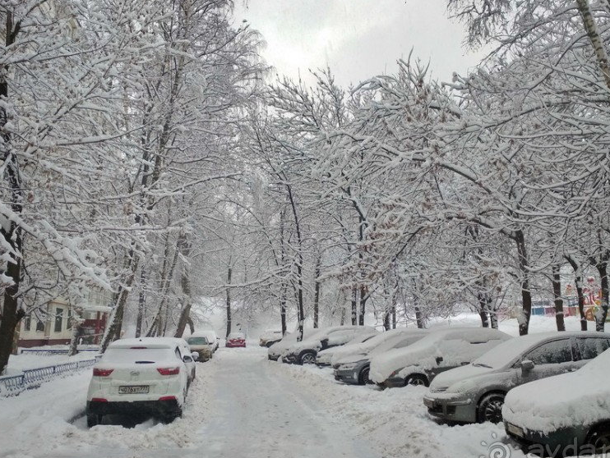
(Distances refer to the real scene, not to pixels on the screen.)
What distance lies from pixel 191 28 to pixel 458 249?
11.3 meters

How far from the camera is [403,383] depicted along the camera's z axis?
12.1 metres

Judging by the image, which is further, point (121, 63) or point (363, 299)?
point (363, 299)

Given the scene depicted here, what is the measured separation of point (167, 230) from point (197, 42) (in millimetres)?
9779

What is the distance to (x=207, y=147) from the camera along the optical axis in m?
17.4

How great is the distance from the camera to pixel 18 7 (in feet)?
28.8

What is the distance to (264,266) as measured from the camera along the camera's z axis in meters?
31.1

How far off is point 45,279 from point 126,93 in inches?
209

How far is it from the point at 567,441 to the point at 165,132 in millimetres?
13994

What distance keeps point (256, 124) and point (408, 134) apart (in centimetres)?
1518

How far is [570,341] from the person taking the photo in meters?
9.01

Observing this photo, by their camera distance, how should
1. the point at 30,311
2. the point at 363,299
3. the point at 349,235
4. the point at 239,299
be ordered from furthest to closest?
1. the point at 239,299
2. the point at 349,235
3. the point at 363,299
4. the point at 30,311

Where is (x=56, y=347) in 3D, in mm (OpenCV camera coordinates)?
(-17313, 8273, 33485)

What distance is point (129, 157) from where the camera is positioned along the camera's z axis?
393 inches

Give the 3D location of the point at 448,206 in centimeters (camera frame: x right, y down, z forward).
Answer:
(307, -48, 1027)

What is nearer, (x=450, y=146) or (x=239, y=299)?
(x=450, y=146)

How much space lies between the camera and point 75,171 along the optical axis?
334 inches

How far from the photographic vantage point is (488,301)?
17014 millimetres

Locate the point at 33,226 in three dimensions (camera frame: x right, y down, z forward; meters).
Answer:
(-3.87, -0.03, 6.85)

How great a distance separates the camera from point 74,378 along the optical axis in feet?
45.4

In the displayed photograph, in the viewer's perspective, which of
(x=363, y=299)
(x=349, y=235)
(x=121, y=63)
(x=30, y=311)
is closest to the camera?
(x=121, y=63)

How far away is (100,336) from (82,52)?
41.3m

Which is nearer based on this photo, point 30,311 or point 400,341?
point 30,311
